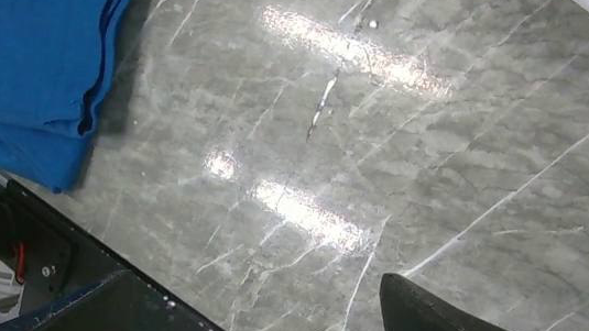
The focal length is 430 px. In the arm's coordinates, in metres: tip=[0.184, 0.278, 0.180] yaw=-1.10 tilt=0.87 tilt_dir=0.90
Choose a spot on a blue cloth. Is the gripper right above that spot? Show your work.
Blue cloth: pixel (13, 44)
Spot straight below the gripper: (373, 232)
Gap right in the image ≈ -0.313 m
Gap up in the image ≈ 0.157 m
Image right, in the arm's axes = (cos(yaw), sin(yaw)) = (cos(-1.10), sin(-1.10)) = (0.454, -0.891)
Image up, in the arm's axes = (-sin(yaw), cos(yaw)) = (0.891, 0.454)
Move = gap right * image right + gap up * image up = -0.313 * (0.454, -0.891) + 0.157 * (0.891, 0.454) = (-0.002, 0.350) m
New position = tip + move = (0.184, 0.278) + (-0.002, 0.350) = (0.182, 0.628) m
Length of the move = sqrt((-0.002)^2 + 0.350^2) = 0.350 m
Lined up (within 0.02 m)? 0.350 >= 0.02, so no
